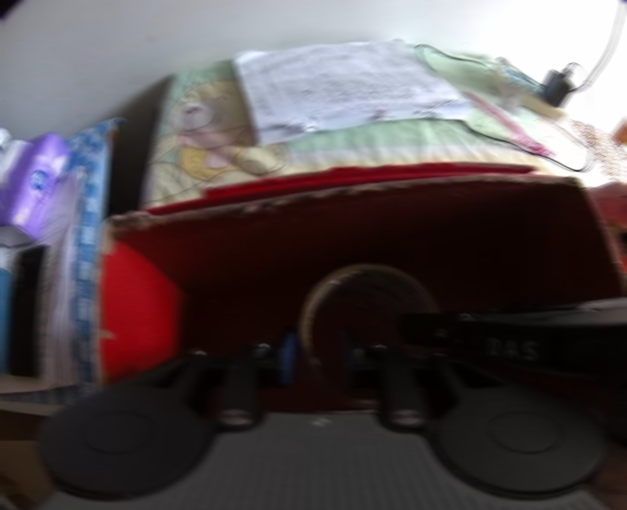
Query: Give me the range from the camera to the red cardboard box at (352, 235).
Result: Roughly 15.7 centimetres from the viewpoint.
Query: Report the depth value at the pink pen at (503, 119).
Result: Roughly 35.3 centimetres.
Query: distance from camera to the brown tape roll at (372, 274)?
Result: Around 16.2 centimetres.
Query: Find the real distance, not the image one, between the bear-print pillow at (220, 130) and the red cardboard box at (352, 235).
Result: roughly 23.6 centimetres
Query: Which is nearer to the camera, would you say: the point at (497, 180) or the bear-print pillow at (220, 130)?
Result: The point at (497, 180) is the nearer one.
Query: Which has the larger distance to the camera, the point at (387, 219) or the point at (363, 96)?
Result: It's the point at (363, 96).
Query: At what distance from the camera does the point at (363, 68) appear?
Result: 34.9 centimetres.
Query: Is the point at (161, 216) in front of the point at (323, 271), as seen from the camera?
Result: yes
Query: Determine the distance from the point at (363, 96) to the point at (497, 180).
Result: I get 23.9 centimetres.
